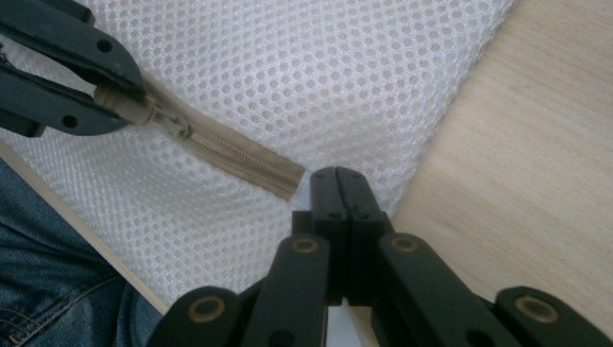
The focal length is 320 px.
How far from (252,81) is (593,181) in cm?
11.5

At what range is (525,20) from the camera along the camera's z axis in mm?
99

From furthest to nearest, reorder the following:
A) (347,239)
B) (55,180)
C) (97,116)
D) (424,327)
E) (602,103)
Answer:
(55,180) > (97,116) > (602,103) > (347,239) > (424,327)

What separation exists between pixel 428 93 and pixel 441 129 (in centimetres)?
1.3

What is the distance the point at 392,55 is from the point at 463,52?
2.3 centimetres

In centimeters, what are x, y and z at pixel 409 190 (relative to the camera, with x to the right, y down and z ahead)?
(3.6, 0.6, 10.8)

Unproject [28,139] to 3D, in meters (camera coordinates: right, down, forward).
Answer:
(-0.139, -0.017, 0.156)

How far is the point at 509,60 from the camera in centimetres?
10.0

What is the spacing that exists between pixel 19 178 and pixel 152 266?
0.178 metres

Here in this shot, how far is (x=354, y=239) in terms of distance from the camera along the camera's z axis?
0.230 feet

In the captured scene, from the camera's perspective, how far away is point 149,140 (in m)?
0.131

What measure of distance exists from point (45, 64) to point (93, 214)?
7.6 centimetres

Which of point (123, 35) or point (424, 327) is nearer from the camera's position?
point (424, 327)

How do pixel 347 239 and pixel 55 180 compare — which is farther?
pixel 55 180

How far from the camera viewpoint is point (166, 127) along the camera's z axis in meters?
0.129

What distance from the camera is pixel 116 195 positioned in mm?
139

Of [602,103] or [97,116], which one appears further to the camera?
[97,116]

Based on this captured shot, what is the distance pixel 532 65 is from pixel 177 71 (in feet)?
0.430

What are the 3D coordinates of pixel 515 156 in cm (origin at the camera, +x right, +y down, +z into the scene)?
(6.6, -0.5, 9.8)

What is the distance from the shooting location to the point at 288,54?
11.9cm

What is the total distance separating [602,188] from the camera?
9.2 cm

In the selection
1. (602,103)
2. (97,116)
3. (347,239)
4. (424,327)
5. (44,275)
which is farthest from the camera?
(44,275)

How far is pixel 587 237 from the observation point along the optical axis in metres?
0.092
